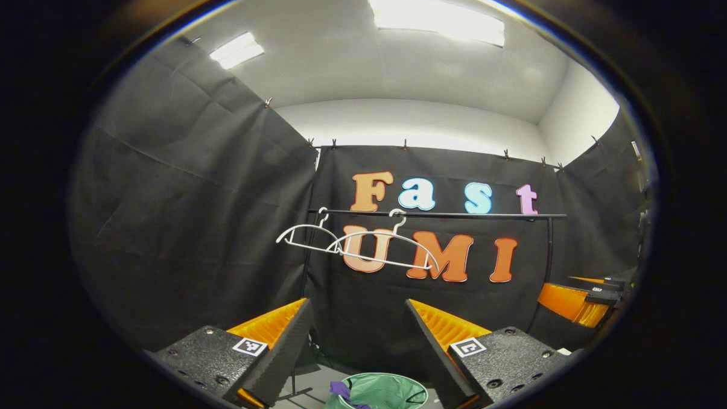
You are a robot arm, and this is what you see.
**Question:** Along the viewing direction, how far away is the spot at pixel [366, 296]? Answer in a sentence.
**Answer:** The range from the camera to the spot at pixel [366, 296] is 1.010 metres.

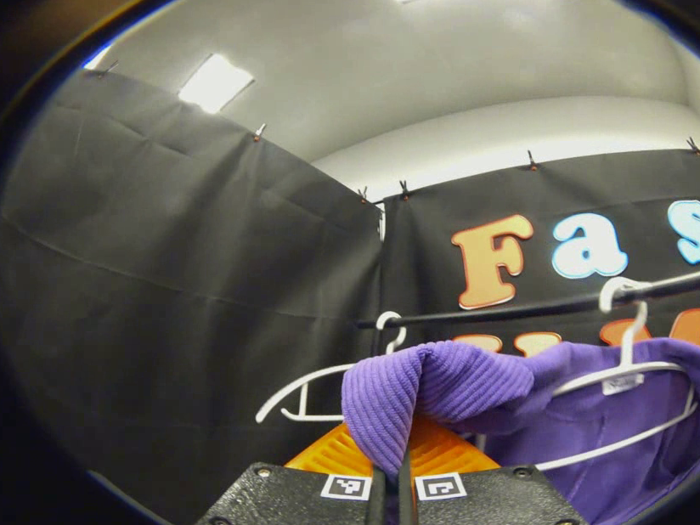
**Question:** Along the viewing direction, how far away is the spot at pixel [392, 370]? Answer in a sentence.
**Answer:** The range from the camera to the spot at pixel [392, 370] is 0.096 metres.

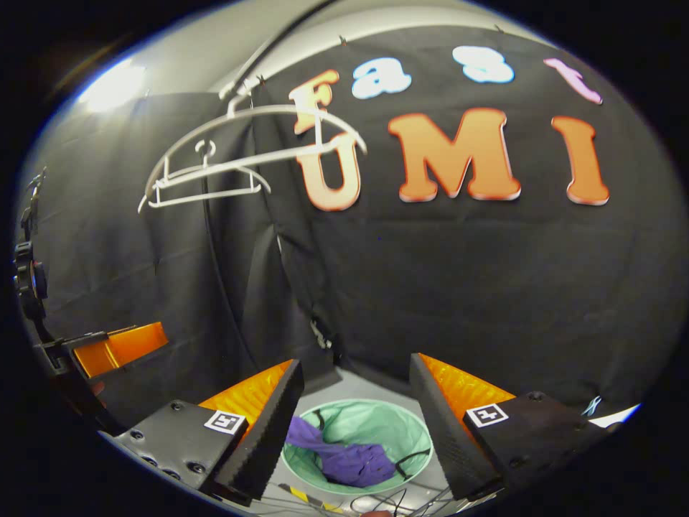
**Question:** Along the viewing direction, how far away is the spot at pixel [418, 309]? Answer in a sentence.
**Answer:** The range from the camera to the spot at pixel [418, 309] is 0.844 metres.

